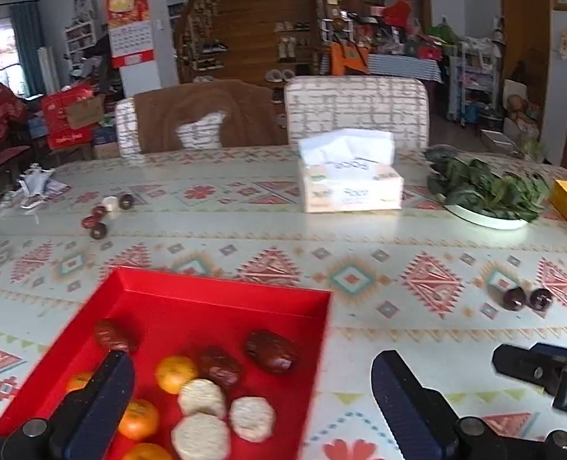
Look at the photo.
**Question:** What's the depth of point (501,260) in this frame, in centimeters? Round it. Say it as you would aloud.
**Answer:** thirty-eight centimetres

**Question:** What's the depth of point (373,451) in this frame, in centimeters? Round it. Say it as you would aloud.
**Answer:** twenty-one centimetres

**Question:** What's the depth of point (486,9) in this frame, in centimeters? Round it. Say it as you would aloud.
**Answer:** three hundred thirteen centimetres

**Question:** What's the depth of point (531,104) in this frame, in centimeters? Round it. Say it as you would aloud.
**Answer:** two hundred sixty-five centimetres

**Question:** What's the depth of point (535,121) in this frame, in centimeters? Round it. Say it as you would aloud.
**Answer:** two hundred fifty-nine centimetres

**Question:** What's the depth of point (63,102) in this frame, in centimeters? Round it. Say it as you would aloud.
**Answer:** two hundred twenty-four centimetres

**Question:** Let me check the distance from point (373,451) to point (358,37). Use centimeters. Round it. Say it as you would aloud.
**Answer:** three hundred six centimetres

